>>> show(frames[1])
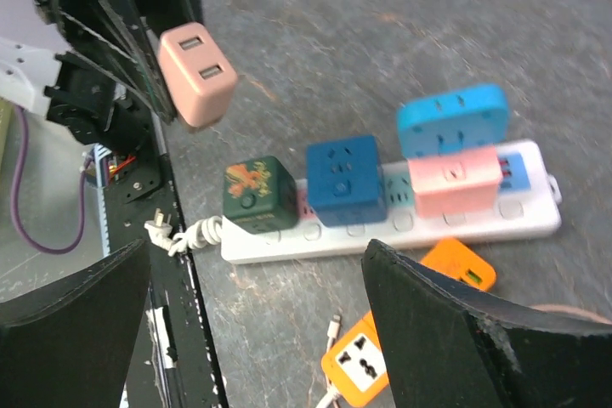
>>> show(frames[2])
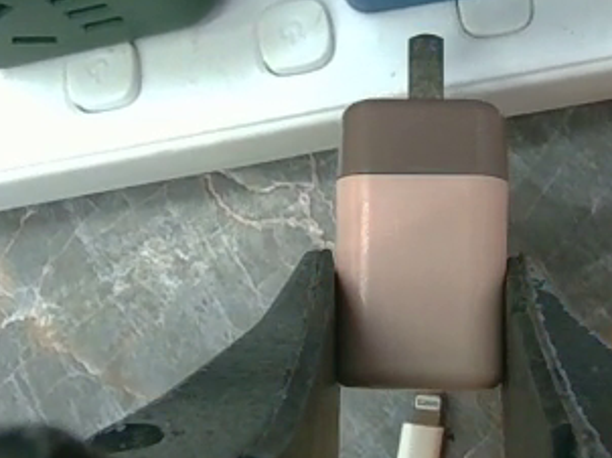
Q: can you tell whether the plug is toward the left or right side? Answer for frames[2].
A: Right
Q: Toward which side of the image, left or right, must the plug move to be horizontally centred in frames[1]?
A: Right
